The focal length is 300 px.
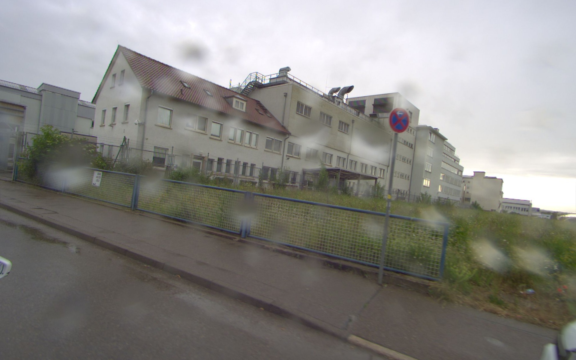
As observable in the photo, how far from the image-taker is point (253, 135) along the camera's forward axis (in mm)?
30257

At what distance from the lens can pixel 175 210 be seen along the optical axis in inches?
325

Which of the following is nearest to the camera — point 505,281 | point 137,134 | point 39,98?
point 505,281

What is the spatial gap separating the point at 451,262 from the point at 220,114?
24430 millimetres

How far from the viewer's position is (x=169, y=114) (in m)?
23.9

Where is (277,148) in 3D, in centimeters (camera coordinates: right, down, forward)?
(-142, -450, 3496)

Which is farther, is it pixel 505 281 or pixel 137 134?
pixel 137 134

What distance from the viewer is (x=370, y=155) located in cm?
4935

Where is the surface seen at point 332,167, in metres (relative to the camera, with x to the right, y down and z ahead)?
(6.00, -2.76, 41.42)

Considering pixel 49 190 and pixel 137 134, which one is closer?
pixel 49 190

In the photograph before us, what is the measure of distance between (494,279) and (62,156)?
1487 cm

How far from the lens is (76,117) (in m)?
60.6

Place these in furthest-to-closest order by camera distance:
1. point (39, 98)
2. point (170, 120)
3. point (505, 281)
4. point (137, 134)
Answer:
point (39, 98) > point (170, 120) > point (137, 134) > point (505, 281)

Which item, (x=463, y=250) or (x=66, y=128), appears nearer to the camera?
(x=463, y=250)

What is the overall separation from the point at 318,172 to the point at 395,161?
2824 centimetres

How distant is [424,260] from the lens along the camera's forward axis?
207 inches

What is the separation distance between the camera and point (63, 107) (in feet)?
193

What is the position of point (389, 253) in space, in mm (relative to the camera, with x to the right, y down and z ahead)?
(1884, 1195, 5590)

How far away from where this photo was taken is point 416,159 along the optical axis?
210 ft

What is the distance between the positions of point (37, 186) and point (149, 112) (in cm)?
1207

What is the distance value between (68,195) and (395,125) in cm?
1183

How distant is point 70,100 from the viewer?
59566 millimetres

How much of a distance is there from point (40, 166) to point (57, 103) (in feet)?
196
